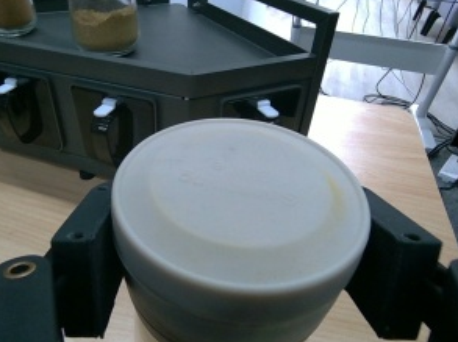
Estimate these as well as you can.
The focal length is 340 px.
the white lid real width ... 57 millimetres
